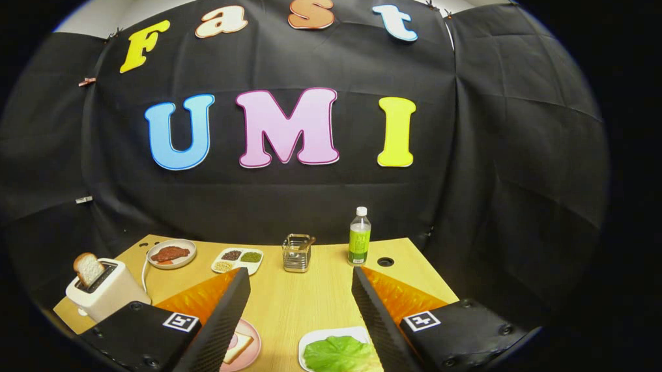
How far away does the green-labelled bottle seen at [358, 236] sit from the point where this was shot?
60.1 centimeters.

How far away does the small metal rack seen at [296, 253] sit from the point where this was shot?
60.1 centimeters.

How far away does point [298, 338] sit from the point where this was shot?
34.1 centimeters.

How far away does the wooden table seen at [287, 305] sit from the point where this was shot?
45.2 centimeters.

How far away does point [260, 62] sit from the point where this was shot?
64.7 centimeters.

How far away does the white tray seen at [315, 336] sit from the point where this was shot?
35.0 centimeters.

